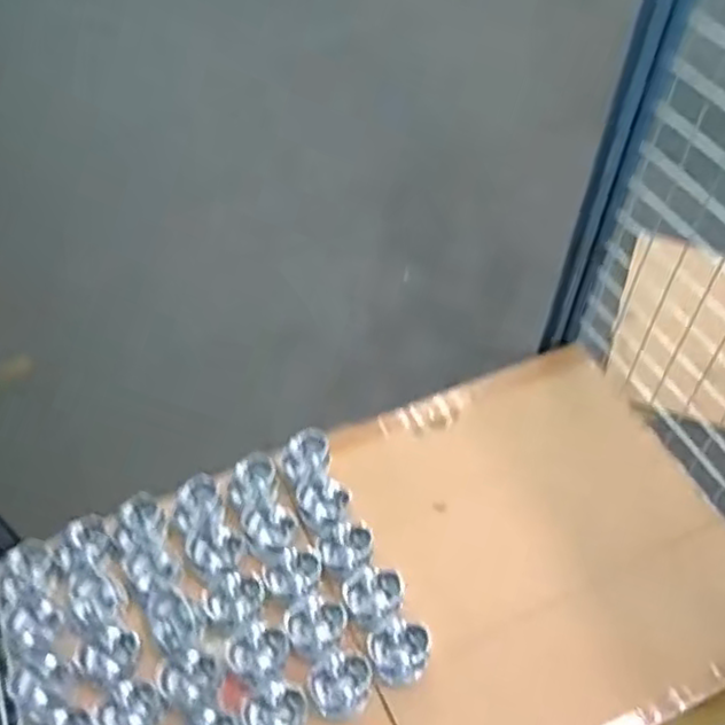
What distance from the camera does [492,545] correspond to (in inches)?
42.57

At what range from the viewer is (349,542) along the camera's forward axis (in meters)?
1.078

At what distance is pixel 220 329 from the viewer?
1.973 meters

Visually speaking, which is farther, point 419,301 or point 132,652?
point 419,301

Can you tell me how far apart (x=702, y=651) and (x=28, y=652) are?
889mm

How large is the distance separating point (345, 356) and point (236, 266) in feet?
1.229

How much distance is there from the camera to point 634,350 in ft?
3.961

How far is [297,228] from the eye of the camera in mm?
2072

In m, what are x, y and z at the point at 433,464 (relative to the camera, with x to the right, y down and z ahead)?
(0.111, 0.160, 1.194)

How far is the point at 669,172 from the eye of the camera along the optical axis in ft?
3.342

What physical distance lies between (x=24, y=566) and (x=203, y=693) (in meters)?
0.326

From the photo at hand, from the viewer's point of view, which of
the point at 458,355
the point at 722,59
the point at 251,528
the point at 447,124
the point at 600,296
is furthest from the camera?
the point at 447,124

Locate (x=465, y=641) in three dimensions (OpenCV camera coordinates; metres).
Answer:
(0.138, 0.374, 1.004)

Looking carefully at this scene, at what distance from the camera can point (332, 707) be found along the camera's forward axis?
3.088 ft

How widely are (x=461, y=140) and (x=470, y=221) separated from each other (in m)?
0.435

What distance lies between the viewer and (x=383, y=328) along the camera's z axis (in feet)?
6.600

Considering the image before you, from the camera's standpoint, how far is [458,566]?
1.069m

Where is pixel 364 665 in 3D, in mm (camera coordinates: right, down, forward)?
(2, 395, 975)

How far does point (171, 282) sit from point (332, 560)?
3.677 feet

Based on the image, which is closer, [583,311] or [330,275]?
[583,311]

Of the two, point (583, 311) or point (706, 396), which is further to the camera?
point (583, 311)

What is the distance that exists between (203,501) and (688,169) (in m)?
0.813

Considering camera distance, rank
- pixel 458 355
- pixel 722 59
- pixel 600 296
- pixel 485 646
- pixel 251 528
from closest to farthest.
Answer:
pixel 722 59, pixel 485 646, pixel 251 528, pixel 600 296, pixel 458 355
